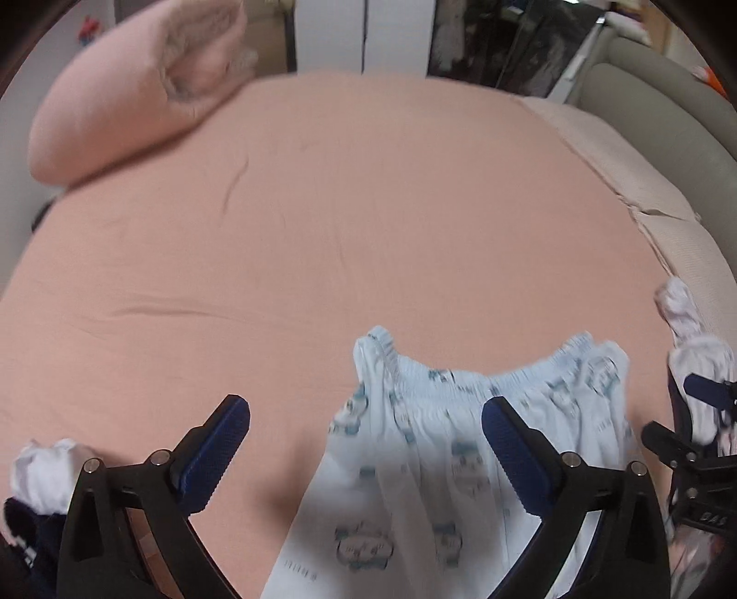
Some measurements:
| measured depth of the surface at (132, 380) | 18.9 centimeters |
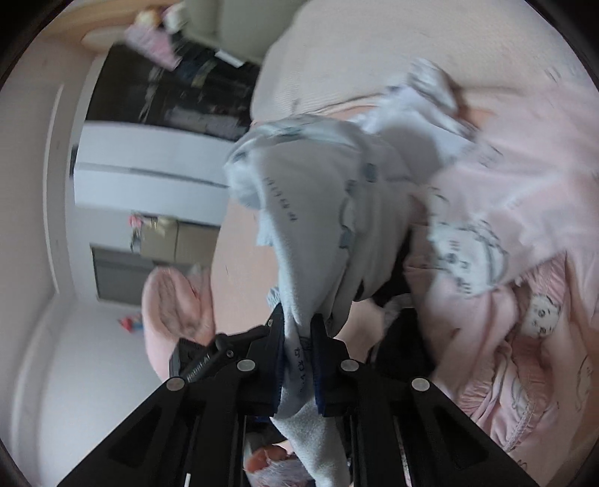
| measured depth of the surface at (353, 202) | 11.5 centimeters |
